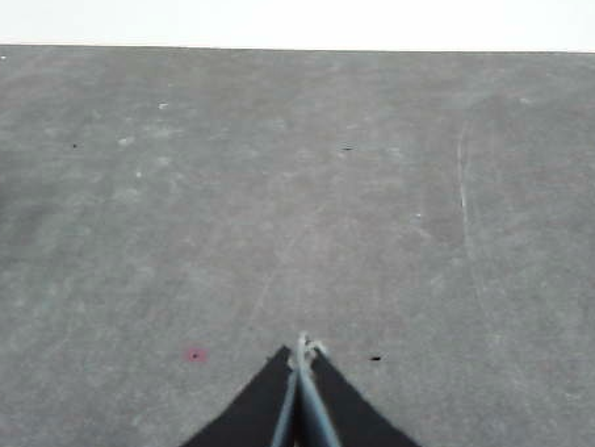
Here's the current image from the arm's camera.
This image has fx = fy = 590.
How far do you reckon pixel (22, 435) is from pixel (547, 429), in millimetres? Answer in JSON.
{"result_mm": 229}
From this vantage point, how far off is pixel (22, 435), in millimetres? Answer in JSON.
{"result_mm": 254}
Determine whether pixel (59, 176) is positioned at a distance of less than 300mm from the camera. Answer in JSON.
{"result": false}
